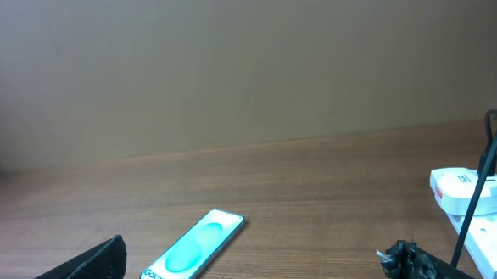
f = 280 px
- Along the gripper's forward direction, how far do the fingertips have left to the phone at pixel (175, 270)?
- 6.8 in.
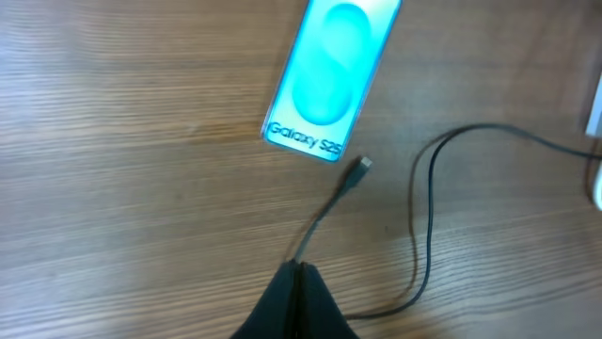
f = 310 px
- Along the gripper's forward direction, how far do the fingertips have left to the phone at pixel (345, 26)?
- 7.3 in.
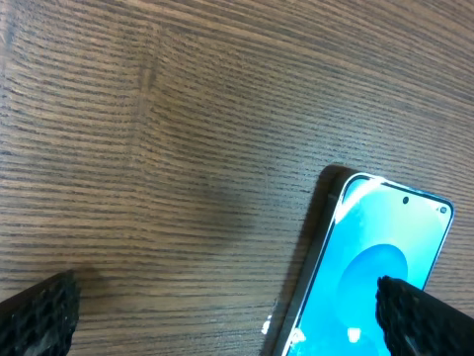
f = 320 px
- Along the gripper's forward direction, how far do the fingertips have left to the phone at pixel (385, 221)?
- 1.7 in.
